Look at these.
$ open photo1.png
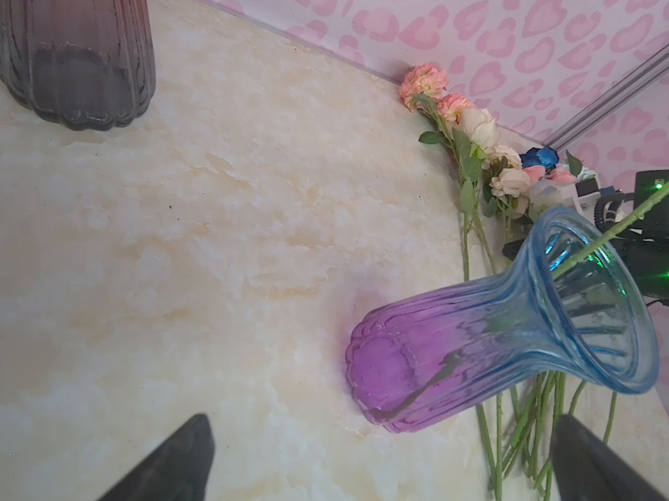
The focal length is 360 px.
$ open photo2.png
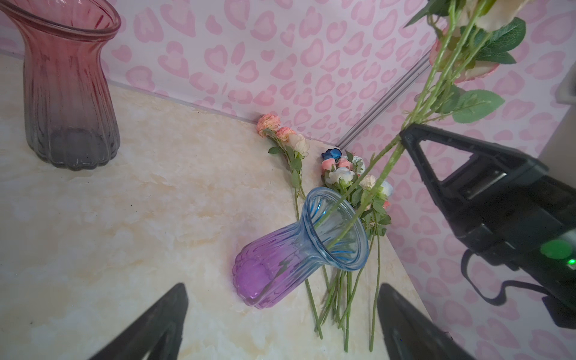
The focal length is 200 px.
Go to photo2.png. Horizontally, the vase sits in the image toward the left.
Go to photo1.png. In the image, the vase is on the right.
